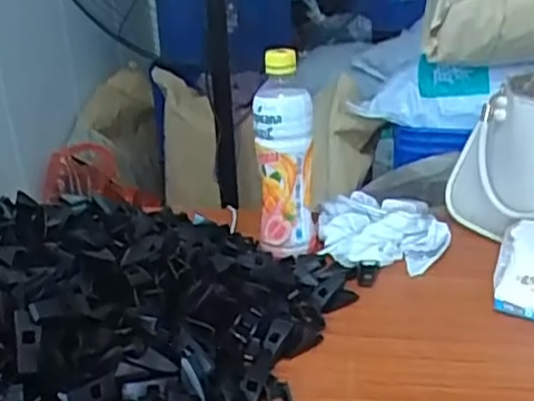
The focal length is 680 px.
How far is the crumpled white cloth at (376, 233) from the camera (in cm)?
76.9
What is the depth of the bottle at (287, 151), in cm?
72.7
